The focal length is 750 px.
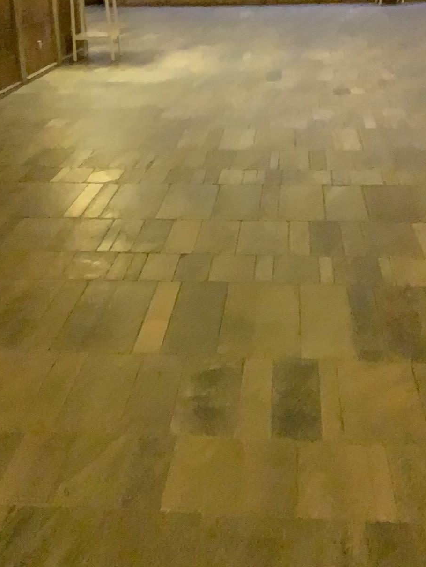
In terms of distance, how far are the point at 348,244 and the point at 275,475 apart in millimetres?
1668

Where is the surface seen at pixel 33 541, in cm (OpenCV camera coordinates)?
(-44, 63, 191)

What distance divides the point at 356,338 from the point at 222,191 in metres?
1.74

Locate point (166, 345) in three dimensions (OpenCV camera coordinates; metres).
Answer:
(-0.17, 0.22, 2.75)

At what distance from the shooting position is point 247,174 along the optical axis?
4545mm

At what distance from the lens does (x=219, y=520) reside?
195cm

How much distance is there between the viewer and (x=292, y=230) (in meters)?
3.71

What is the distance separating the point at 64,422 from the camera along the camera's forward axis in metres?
2.35

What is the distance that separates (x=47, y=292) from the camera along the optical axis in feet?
10.3

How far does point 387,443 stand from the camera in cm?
222

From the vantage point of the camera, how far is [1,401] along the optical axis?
2.46 meters

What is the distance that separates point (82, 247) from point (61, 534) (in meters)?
1.84

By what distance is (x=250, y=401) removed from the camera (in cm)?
242

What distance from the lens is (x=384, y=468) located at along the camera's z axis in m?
2.12

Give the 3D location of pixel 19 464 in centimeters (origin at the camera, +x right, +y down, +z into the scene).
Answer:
(-55, 51, 218)

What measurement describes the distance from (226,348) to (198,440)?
20.6 inches
